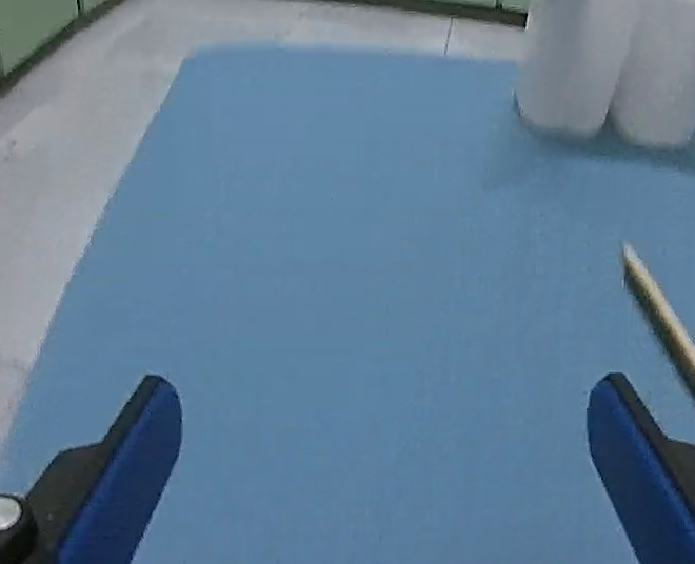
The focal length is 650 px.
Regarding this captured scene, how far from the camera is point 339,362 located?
0.930ft

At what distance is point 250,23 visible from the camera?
1.919m

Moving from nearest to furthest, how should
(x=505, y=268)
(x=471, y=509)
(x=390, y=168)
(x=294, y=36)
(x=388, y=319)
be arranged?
(x=471, y=509) → (x=388, y=319) → (x=505, y=268) → (x=390, y=168) → (x=294, y=36)

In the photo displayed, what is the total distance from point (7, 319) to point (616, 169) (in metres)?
0.944

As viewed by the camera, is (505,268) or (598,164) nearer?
(505,268)

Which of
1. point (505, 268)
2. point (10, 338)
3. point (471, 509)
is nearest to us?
point (471, 509)

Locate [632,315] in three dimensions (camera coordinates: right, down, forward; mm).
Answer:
(145, 19, 309)

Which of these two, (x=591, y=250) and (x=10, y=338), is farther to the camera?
(x=10, y=338)

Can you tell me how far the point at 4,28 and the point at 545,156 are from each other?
63.09 inches

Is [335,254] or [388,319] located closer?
[388,319]

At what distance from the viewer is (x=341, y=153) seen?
1.340ft

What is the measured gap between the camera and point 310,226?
352mm

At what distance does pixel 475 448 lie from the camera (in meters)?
0.251

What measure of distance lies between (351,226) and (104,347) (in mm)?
147

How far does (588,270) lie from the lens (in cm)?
33.3

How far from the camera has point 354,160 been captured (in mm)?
402

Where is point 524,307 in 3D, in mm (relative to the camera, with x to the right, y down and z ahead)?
(87, 13, 312)

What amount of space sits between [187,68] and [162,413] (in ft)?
1.448

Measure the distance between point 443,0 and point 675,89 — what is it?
1.794 meters

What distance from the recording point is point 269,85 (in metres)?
0.473

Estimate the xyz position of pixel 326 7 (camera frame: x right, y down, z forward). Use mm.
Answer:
(-77, -926, 2058)

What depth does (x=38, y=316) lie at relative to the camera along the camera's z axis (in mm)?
980

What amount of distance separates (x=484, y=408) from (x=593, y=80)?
0.267 metres
